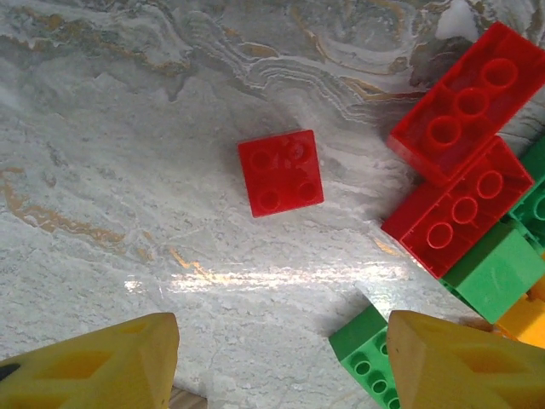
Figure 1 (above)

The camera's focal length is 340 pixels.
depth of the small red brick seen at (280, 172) 13.8cm
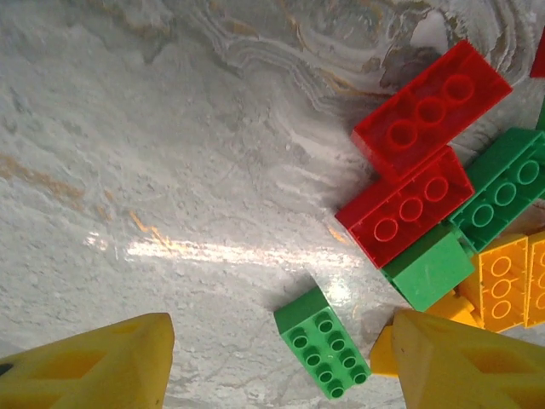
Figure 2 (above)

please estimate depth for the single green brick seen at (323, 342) 18.7cm
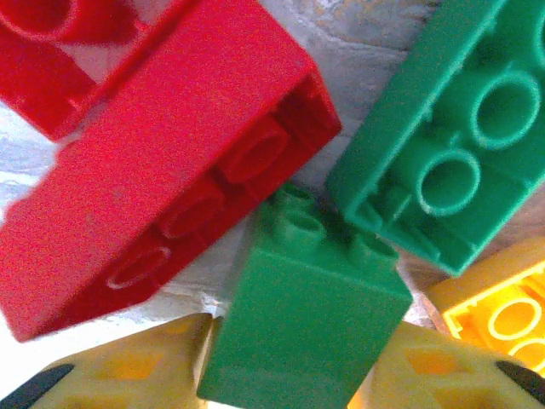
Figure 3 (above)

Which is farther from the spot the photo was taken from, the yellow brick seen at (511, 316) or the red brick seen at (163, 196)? the yellow brick
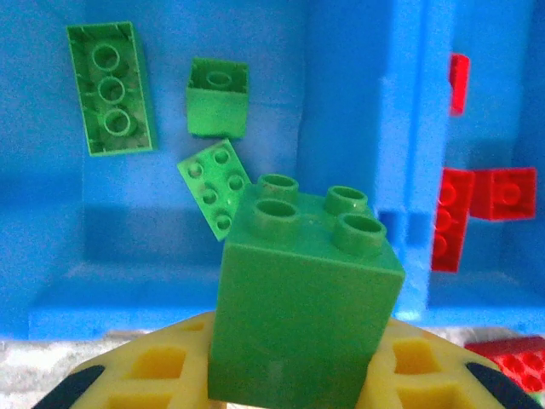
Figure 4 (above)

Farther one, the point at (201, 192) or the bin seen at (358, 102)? the point at (201, 192)
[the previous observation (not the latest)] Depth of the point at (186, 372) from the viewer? 6.6cm
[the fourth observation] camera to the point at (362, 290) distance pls 6.1cm
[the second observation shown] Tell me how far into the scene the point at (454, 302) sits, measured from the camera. 19.2cm
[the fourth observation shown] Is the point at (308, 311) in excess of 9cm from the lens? no
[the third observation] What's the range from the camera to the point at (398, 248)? 9.6cm
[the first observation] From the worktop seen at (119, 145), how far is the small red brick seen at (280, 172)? 7.1cm
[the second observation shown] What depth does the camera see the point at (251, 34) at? 14.7cm
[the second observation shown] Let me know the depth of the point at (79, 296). 16.9cm
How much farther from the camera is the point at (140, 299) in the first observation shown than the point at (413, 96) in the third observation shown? 9.7cm
